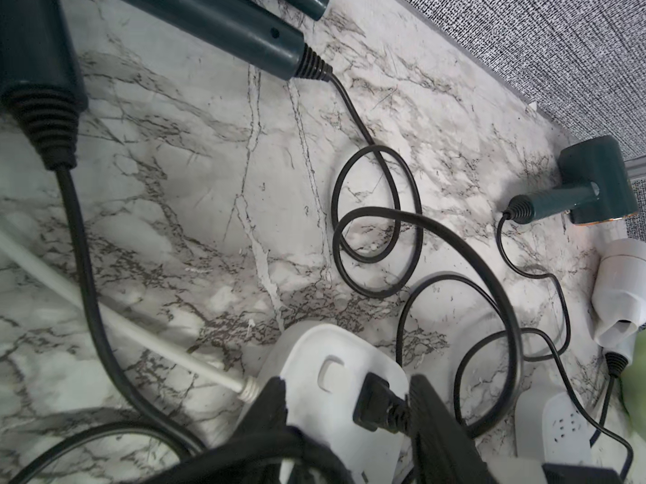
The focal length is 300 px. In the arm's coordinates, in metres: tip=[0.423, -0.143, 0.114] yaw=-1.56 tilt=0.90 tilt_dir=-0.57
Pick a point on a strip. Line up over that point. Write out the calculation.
Strip: at (318, 344)
Where the gripper would land: (278, 362)
Error right in the image ~ 0.018 m
Error up in the image ~ 0.006 m
Image right, in the arm's axes = (cos(yaw), sin(yaw)) = (cos(-1.56), sin(-1.56)) = (0.011, -1.000)
Image up, in the arm's axes = (-sin(yaw), cos(yaw)) = (1.000, 0.011)
Move = error right * image right + error up * image up = 0.018 * (0.011, -1.000) + 0.006 * (1.000, 0.011) = (0.006, -0.018) m
Goal = tip + move = (0.423, -0.143) + (0.006, -0.018) = (0.429, -0.161) m
Distance to move = sqrt(0.006**2 + (-0.018)**2) = 0.019 m
Lined up before moving (within 0.02 m)? 0.019 < 0.02, so yes
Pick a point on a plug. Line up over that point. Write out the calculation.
Plug: at (379, 403)
Where the gripper would land: (278, 362)
Error right in the image ~ 0.044 m
Error up in the image ~ -0.018 m
Image right, in the arm's axes = (cos(yaw), sin(yaw)) = (cos(-1.56), sin(-1.56)) = (0.011, -1.000)
Image up, in the arm's axes = (-sin(yaw), cos(yaw)) = (1.000, 0.011)
Move = error right * image right + error up * image up = 0.044 * (0.011, -1.000) + (-0.018) * (1.000, 0.011) = (-0.018, -0.044) m
Goal = tip + move = (0.423, -0.143) + (-0.018, -0.044) = (0.405, -0.187) m
Distance to move = sqrt((-0.018)**2 + (-0.044)**2) = 0.048 m
Lined up before moving (within 0.02 m)? 0.048 >= 0.02, so no
